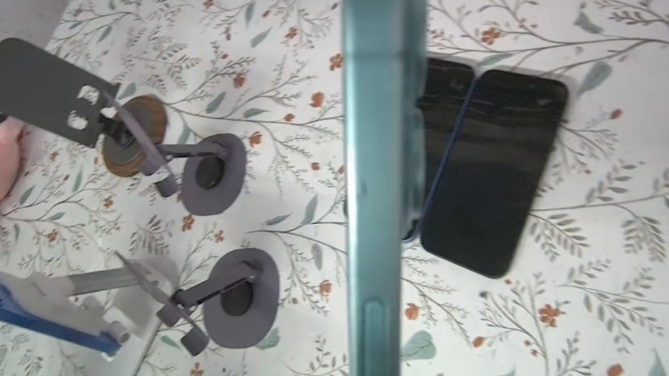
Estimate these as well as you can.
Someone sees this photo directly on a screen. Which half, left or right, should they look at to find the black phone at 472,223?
right
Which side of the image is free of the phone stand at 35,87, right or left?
right
